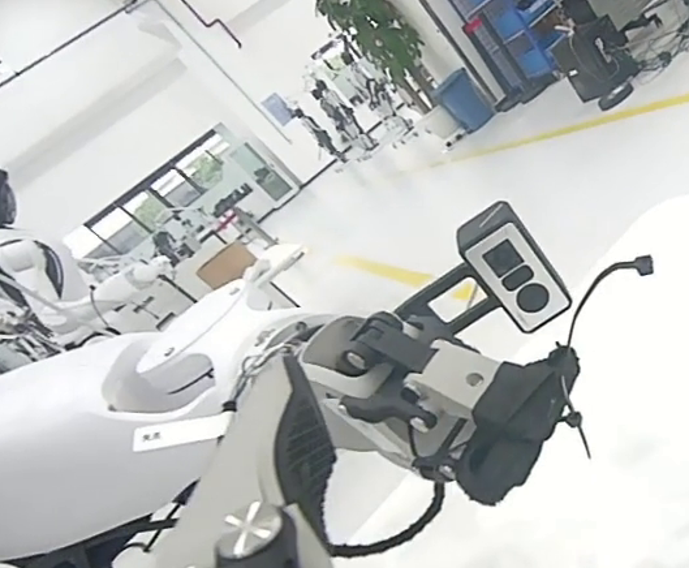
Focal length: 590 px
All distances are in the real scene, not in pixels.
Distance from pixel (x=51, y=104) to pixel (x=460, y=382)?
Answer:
6.56 metres
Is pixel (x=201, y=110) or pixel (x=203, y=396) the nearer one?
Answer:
Pixel (x=203, y=396)
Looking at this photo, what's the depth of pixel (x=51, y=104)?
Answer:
6.21 metres
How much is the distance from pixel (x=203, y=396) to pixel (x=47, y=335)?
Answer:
2.72 metres
